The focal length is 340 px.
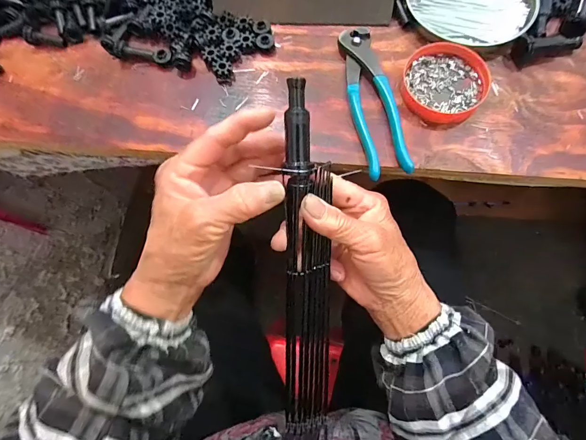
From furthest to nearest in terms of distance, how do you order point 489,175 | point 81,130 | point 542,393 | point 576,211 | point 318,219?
point 576,211, point 542,393, point 81,130, point 489,175, point 318,219

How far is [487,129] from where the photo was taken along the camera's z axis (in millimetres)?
317

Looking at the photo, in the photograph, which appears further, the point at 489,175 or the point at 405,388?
the point at 489,175

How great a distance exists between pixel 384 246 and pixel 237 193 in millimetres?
112

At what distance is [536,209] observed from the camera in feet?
3.408

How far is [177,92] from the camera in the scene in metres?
0.361

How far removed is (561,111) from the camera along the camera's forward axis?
31.9cm

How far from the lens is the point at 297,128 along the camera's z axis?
0.242 m

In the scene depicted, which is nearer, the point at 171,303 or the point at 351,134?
the point at 171,303

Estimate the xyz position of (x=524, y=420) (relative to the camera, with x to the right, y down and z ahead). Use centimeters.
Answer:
(16.7, 14.4, 23.7)

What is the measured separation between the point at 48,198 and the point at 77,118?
611mm

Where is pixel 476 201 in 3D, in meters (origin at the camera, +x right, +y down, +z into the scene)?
(0.595, -0.059, 1.072)

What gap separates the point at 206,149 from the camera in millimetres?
244

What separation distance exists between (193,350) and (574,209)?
47.32 inches

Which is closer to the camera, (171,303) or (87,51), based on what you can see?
(171,303)

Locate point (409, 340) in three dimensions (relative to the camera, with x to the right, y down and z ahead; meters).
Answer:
(0.092, 0.094, 0.264)

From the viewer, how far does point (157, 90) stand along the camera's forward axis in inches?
14.31

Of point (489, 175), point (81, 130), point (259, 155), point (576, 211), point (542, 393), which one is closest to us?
point (259, 155)

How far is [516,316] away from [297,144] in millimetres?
1036

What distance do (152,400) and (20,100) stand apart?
32.8 centimetres

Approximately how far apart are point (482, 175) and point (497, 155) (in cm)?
2.3

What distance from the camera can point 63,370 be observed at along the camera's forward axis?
0.233m

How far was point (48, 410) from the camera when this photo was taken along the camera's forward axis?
0.232 metres
